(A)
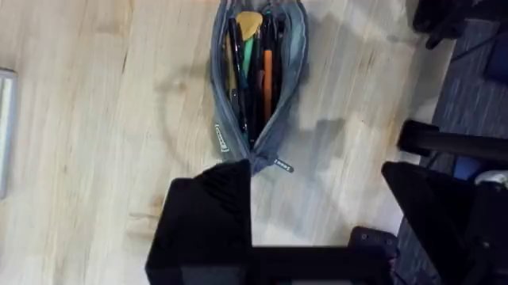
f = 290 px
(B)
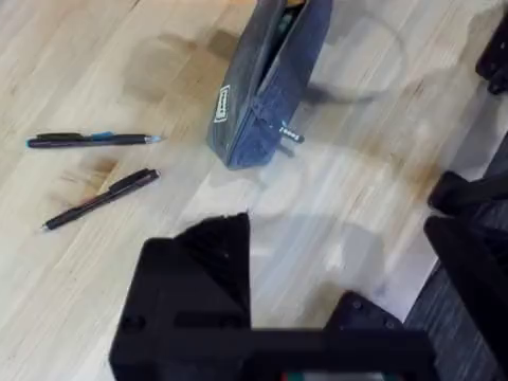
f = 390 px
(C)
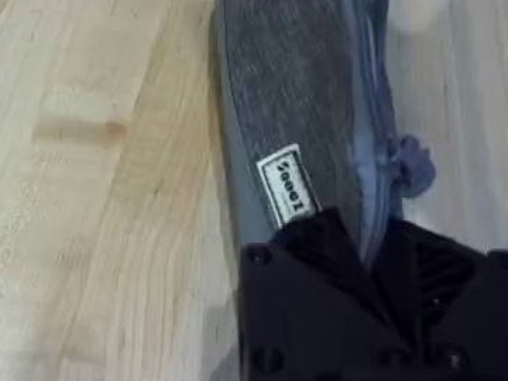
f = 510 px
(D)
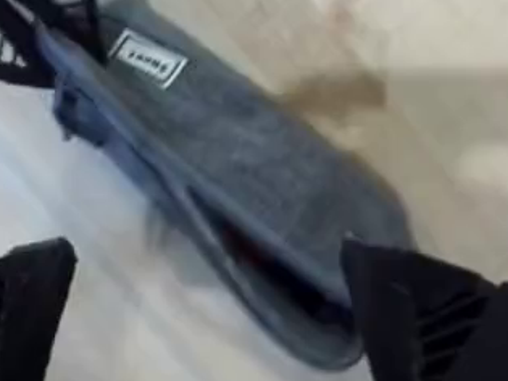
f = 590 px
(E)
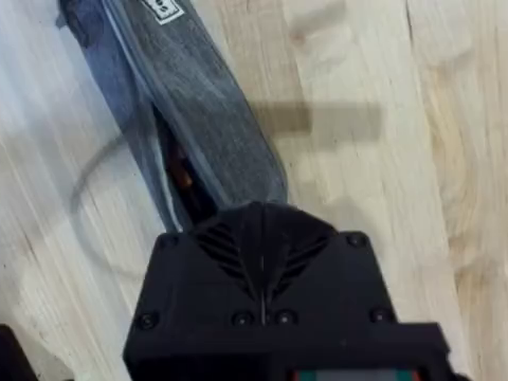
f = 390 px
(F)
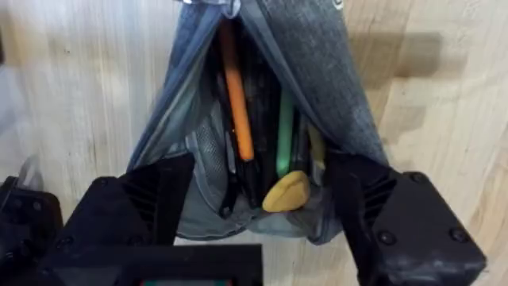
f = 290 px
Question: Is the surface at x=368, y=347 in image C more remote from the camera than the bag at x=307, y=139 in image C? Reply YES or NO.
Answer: NO

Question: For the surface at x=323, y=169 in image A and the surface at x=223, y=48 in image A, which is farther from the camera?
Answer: The surface at x=323, y=169 in image A

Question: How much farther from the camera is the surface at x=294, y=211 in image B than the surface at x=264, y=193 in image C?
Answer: 0.205 m

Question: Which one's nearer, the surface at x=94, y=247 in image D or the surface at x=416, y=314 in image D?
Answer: The surface at x=416, y=314 in image D

